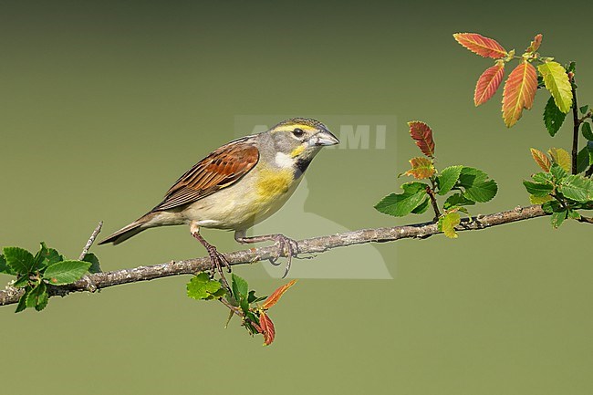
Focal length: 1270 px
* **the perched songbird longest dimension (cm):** 14.3
